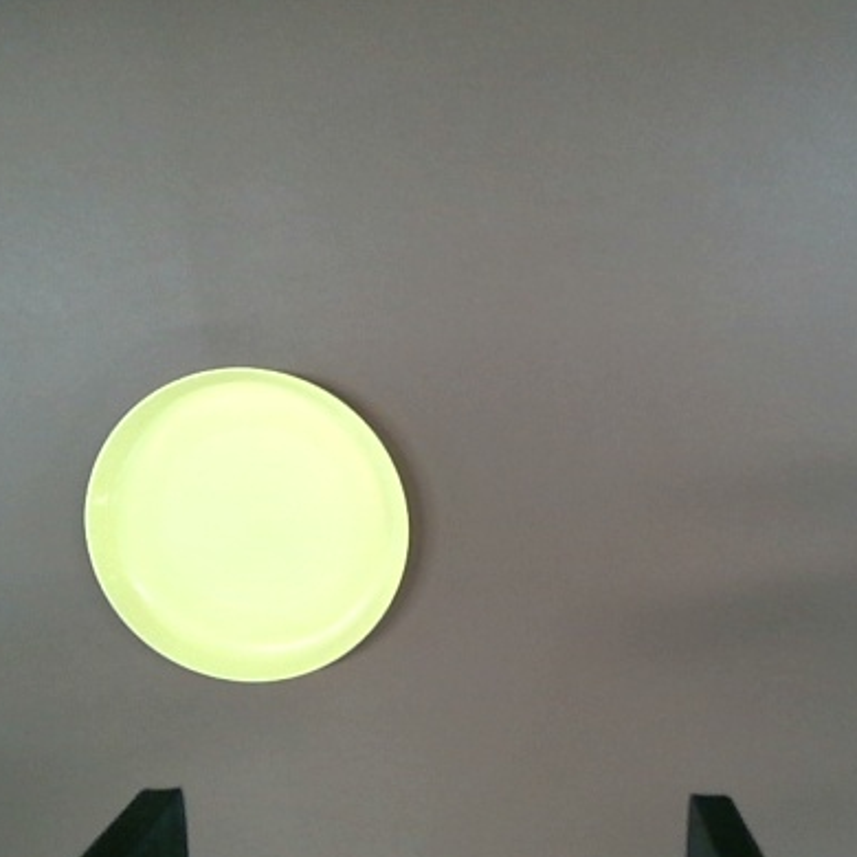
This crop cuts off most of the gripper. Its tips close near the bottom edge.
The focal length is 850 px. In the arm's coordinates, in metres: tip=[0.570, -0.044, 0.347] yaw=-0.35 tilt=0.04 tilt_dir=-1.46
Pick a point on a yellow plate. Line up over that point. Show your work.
Yellow plate: pixel (245, 502)
Where the gripper would land: (468, 519)
Gap right in the image ≈ -0.131 m
Gap up in the image ≈ 0.012 m
Image right, in the arm's axes = (cos(yaw), sin(yaw)) = (cos(-0.35), sin(-0.35)) = (0.939, -0.343)
Image up, in the arm's axes = (-sin(yaw), cos(yaw)) = (0.343, 0.939)
Move = gap right * image right + gap up * image up = -0.131 * (0.939, -0.343) + 0.012 * (0.343, 0.939) = (-0.119, 0.056) m
Target = tip + move = (0.570, -0.044) + (-0.119, 0.056) = (0.451, 0.012) m
Length of the move = sqrt((-0.119)^2 + 0.056^2) = 0.132 m
Lined up to begin with (within 0.02 m)? 0.132 >= 0.02, so no
